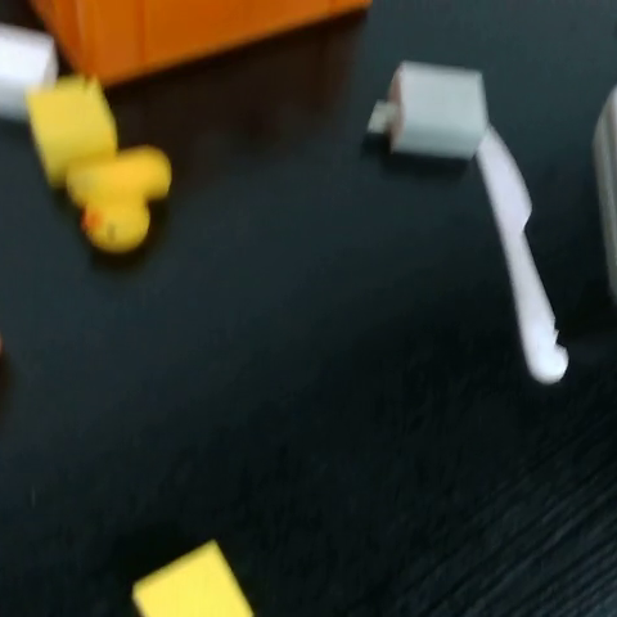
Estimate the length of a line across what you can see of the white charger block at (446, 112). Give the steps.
Real size ≈ 6.7 cm
Edges: (378, 104), (488, 117)
Size in pixels = sqrt((488 - 378)^2 + (117 - 104)^2) = 111 px
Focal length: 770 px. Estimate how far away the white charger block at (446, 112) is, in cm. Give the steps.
Distance = focal length * real size / size in pixels = 770 * 6.7 / 111 = 46.5 cm
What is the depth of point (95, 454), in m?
0.36
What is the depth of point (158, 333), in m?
0.40
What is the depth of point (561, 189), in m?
0.50
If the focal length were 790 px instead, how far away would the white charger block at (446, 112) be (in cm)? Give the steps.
Distance = focal length * real size / size in pixels = 790 * 6.7 / 111 = 47.7 cm
